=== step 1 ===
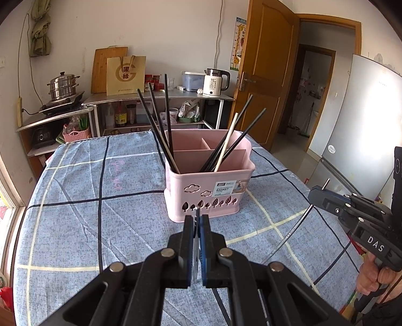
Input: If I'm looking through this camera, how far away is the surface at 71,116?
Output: 37.1 inches
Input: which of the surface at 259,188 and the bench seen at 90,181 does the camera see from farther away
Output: the surface at 259,188
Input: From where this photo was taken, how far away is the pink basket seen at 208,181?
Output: 10.0 inches
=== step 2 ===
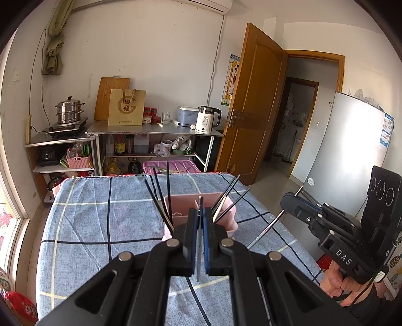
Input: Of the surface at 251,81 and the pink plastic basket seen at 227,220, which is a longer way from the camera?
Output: the surface at 251,81
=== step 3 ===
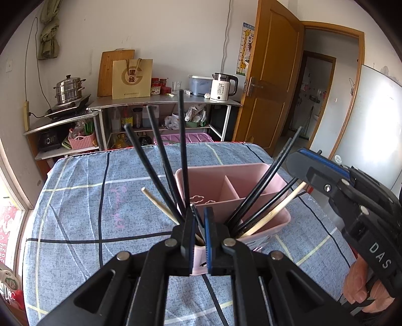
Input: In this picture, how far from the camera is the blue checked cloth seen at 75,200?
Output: 10.5 inches
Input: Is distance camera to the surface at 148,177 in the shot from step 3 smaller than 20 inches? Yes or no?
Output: yes
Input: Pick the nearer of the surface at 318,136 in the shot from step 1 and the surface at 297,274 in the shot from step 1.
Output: the surface at 297,274 in the shot from step 1
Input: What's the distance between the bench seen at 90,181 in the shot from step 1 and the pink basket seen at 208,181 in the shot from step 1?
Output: 11.2 inches
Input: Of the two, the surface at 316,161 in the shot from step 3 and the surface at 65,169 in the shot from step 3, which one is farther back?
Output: the surface at 65,169 in the shot from step 3
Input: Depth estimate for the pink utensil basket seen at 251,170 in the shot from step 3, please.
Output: 8.9 inches
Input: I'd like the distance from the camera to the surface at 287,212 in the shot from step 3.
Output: 7.4 inches
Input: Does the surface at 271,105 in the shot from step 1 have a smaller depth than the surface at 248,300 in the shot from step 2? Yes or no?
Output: no
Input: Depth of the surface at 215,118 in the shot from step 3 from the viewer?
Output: 58.4 inches
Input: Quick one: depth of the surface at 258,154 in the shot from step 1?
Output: 21.6 inches
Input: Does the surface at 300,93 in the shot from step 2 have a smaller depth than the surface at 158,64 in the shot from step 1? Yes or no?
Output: no
